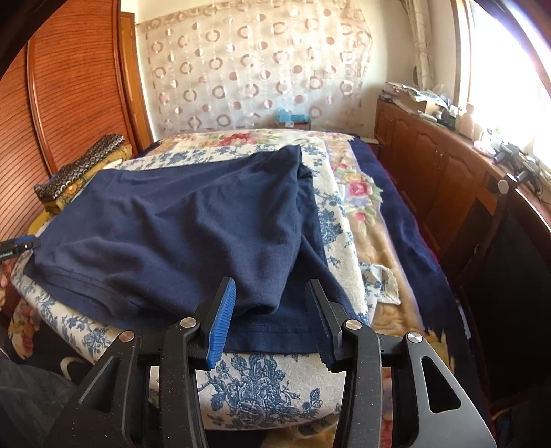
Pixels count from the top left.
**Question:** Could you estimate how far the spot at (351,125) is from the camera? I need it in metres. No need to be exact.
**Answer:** It's 1.85 metres away.

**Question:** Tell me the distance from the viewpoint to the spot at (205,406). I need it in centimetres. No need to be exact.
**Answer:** It's about 11 centimetres away.

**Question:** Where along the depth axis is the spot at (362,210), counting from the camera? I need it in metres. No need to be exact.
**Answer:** Around 0.69 metres.

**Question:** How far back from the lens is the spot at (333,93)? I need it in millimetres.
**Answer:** Approximately 1659 millimetres.

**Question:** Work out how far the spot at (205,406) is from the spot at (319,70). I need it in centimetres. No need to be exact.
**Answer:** 219 centimetres or so.

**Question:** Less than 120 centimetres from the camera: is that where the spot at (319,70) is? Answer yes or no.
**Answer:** No

